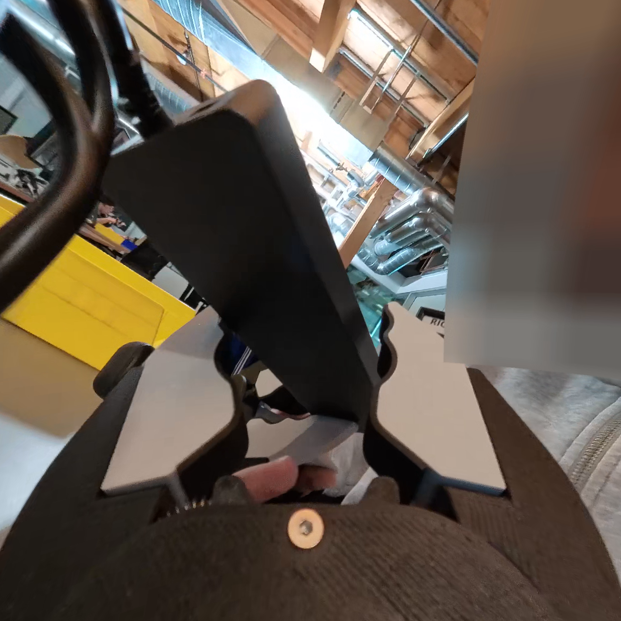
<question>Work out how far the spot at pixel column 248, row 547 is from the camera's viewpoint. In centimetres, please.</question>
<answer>4.6 centimetres.</answer>
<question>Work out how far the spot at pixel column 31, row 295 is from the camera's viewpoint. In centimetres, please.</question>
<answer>32.6 centimetres.</answer>
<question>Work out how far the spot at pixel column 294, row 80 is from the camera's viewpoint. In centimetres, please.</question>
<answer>251.6 centimetres.</answer>
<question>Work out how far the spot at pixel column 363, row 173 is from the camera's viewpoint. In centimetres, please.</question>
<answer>325.1 centimetres.</answer>
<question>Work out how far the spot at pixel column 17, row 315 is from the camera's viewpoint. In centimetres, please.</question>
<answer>32.6 centimetres.</answer>
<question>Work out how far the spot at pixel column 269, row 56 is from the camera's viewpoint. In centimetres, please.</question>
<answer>247.6 centimetres.</answer>
